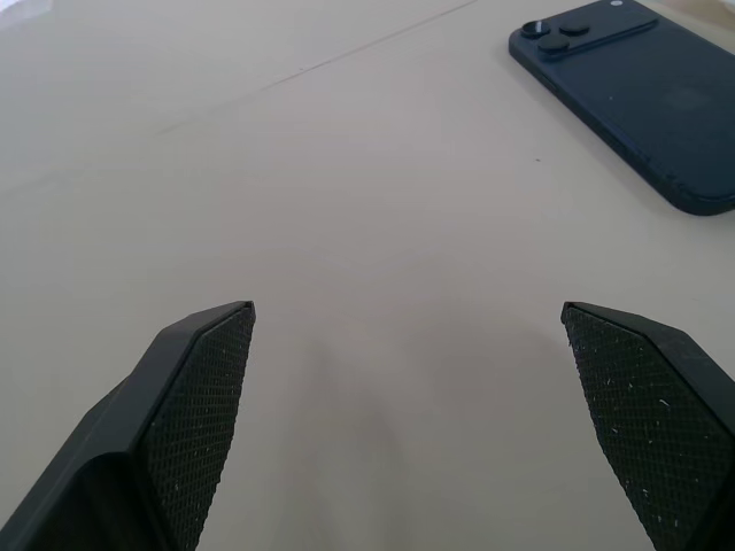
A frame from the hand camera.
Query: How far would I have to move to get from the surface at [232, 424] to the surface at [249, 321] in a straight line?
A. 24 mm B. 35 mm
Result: A
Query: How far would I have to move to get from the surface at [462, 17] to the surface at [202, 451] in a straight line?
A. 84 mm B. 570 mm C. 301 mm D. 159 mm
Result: C
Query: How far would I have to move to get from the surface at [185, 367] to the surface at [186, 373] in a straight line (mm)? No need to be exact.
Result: 1 mm
